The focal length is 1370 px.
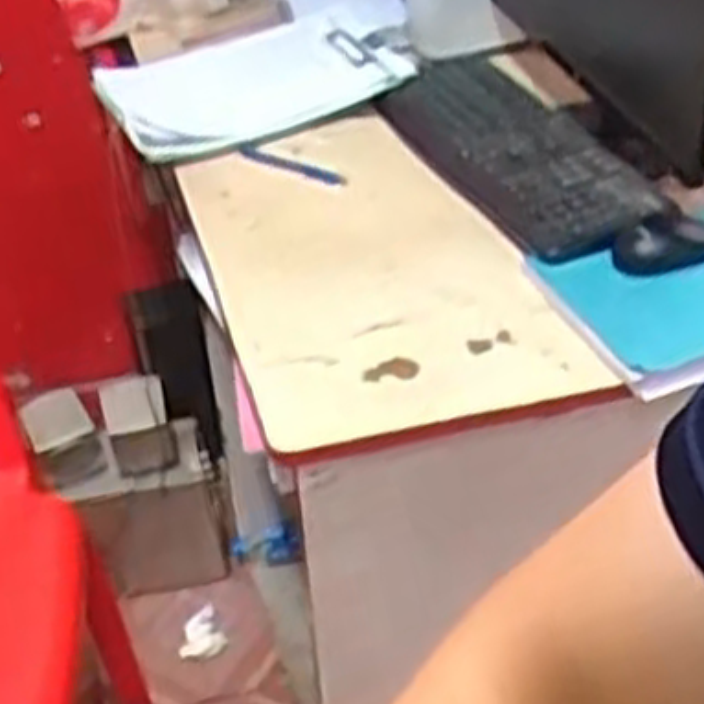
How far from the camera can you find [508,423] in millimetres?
1153

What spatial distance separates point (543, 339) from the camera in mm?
1223

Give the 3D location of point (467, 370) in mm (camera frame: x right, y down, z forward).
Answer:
(101, 16, 1201)

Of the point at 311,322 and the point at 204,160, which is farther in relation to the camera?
the point at 204,160

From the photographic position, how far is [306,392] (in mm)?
1168

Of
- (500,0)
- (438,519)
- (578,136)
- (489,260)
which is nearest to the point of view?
(438,519)

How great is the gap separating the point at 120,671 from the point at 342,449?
2.915 ft

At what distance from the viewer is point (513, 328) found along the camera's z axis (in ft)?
4.049

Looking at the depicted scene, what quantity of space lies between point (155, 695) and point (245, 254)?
31.17 inches

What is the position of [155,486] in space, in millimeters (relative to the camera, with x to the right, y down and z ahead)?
(-283, 193, 1959)

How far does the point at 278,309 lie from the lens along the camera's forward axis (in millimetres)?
1270

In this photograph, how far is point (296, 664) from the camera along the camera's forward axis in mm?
1903

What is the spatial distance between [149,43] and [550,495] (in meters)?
0.894

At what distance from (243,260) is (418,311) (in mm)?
197

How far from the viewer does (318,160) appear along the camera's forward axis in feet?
4.945

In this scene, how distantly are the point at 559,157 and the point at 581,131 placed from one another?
0.065 m

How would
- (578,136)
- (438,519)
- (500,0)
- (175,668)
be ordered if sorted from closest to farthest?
(438,519) → (578,136) → (500,0) → (175,668)

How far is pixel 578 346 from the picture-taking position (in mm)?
1205

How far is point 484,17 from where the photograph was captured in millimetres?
1659

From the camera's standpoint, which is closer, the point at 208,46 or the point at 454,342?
the point at 454,342

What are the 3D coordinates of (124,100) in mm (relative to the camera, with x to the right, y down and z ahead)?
(-259, -284, 1576)

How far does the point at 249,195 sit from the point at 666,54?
622 millimetres
